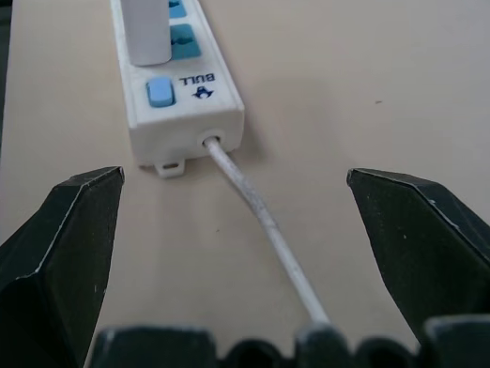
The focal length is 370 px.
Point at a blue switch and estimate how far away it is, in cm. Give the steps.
Position in the image: (160, 95)
Endpoints: (147, 94), (173, 90)
Apparent size = √((173 - 147)² + (94 - 90)²) = 26 px
Real size ≈ 1.2 cm
Depth = focal length · real size / apparent size = 370 · 1.2 / 26 = 17.1 cm
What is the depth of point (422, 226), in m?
0.071
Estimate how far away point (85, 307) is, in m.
0.072
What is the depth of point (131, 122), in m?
0.170
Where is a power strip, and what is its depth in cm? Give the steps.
Position in the image: (181, 100)
Endpoints: (120, 72), (222, 56)
Apparent size = √((222 - 120)² + (72 - 56)²) = 103 px
Real size ≈ 5.4 cm
Depth = focal length · real size / apparent size = 370 · 5.4 / 103 = 19.4 cm
